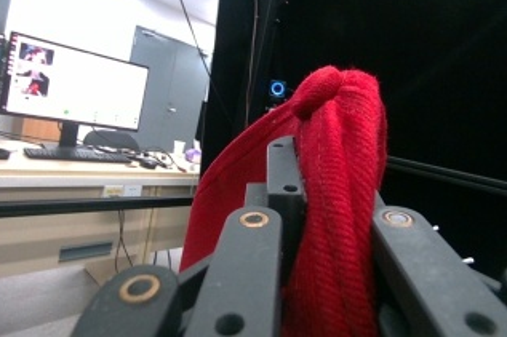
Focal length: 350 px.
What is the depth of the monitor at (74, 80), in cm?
174.1
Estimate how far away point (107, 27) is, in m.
4.229
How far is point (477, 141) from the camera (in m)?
1.026
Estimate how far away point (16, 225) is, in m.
1.258
